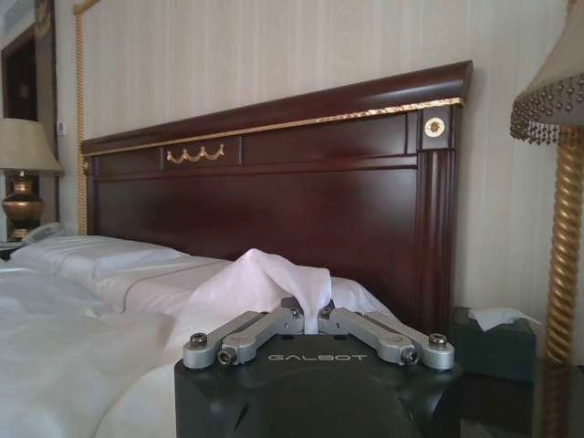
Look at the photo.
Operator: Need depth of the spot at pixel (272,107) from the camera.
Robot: It's about 1095 millimeters away.
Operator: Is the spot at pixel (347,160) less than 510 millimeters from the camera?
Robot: No.
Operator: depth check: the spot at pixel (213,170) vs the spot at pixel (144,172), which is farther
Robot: The spot at pixel (144,172), by depth.
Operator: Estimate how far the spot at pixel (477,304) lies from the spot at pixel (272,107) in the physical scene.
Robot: Just about 780 millimeters.
